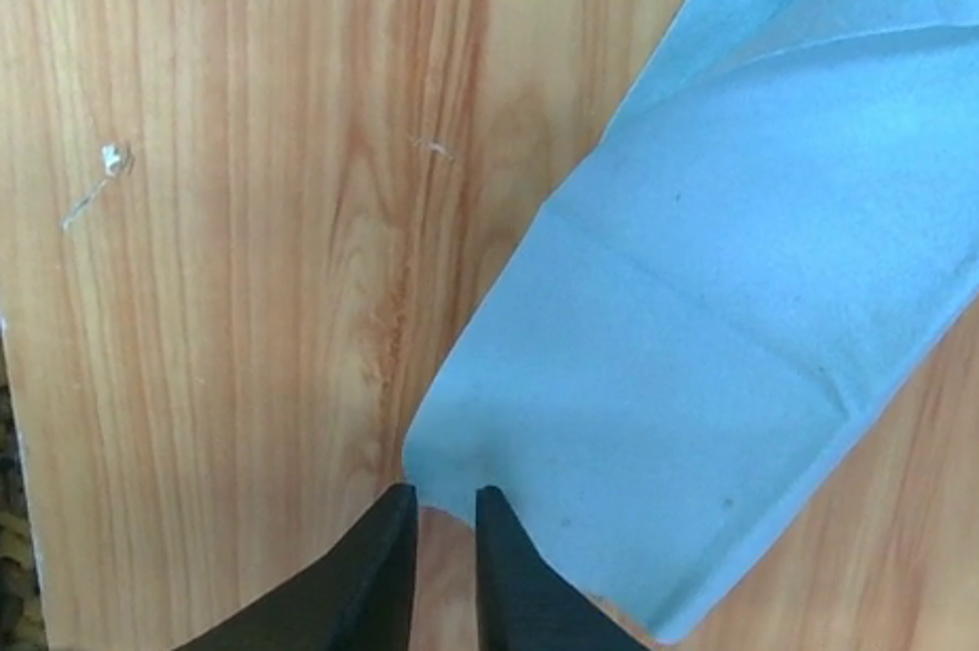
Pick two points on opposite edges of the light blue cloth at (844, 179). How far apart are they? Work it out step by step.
Real span ≈ 6.0 cm
Edges: (668, 33), (978, 289)
Span in the image = √((978 - 668)² + (289 - 33)²) = 402 px
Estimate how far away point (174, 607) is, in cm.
16.5
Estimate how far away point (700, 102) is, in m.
0.127
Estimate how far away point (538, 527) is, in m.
0.156
